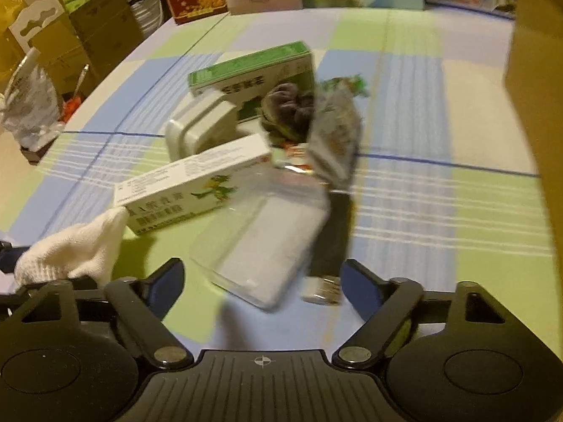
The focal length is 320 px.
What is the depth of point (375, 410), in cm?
4.1
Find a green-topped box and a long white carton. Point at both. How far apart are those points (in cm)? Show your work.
Green-topped box: pixel (245, 79), depth ≈ 27.5 cm
Long white carton: pixel (194, 185), depth ≈ 22.9 cm
Difference in the image plane ≈ 10.3 cm
Depth difference = 27.5 - 22.9 = 4.6 cm
Total distance = √(difference in the image plane² + depth difference²) = √(10.3² + 4.6²) = 11.3 cm
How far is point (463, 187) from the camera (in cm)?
20.8
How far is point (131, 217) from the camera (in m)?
0.235
